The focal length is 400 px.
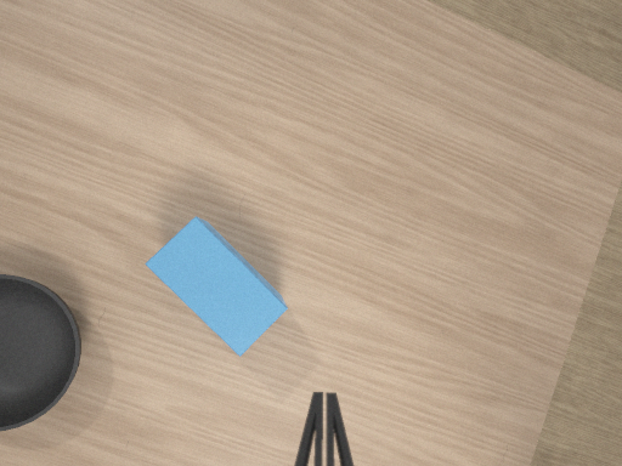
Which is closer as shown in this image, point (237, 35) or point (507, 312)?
point (237, 35)

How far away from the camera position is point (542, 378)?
39.7 centimetres

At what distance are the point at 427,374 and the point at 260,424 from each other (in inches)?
6.34

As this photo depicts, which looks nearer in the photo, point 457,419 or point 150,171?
point 150,171

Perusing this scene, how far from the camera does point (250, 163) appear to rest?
364 mm

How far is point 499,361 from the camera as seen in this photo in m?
0.391

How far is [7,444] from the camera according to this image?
1.084 feet

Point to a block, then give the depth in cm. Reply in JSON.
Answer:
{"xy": [218, 284], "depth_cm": 28.7}

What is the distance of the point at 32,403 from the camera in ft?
1.041

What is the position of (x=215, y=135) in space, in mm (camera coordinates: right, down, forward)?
(-86, -88, 360)

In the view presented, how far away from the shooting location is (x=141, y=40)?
1.161 ft

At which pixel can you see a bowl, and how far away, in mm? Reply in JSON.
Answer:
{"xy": [34, 350], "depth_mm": 331}

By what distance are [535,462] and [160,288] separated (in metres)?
1.532

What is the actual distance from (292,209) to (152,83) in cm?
16.6

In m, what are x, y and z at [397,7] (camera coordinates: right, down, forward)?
(0.084, -0.218, 0.387)

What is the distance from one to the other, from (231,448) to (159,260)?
7.46 inches

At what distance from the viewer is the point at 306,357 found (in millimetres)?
366

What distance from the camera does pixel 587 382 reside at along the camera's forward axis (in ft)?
4.574
